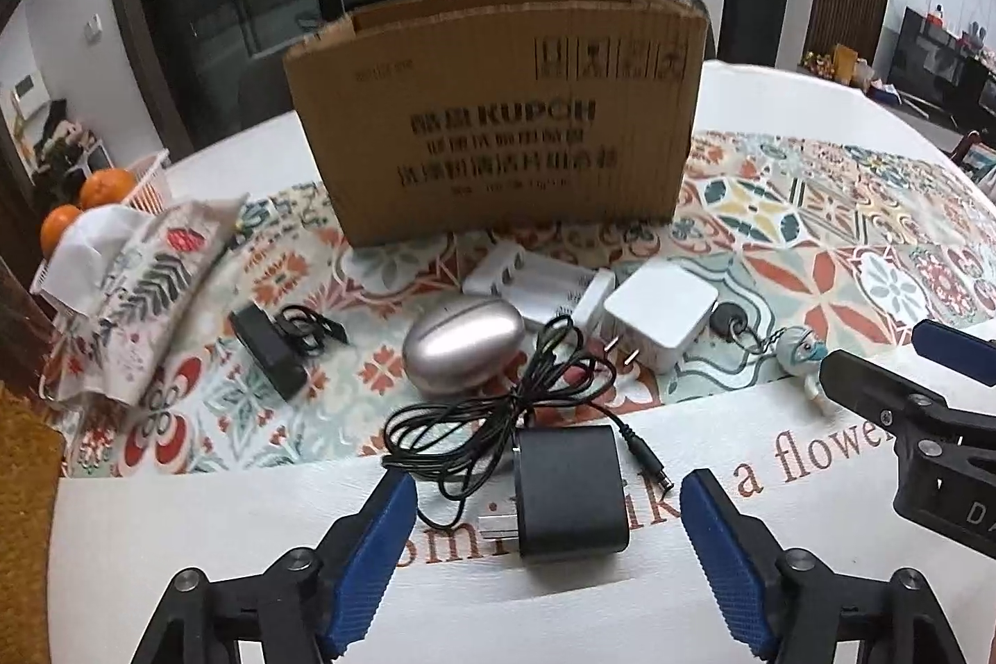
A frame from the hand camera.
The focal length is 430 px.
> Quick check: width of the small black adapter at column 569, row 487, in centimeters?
4.0 centimeters
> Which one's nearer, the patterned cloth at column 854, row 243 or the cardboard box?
the cardboard box
